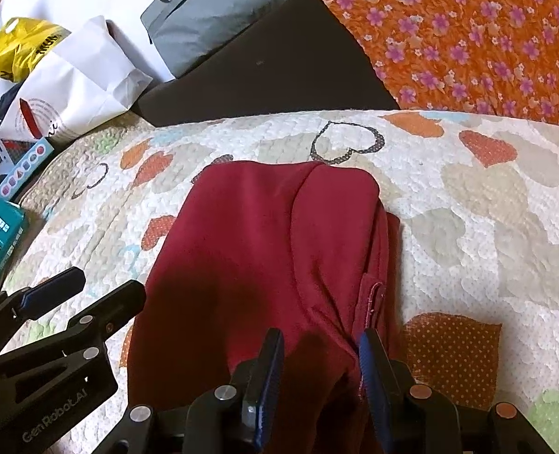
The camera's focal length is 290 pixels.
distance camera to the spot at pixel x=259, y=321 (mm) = 163
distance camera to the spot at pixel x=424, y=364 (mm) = 168
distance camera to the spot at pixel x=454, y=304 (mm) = 196
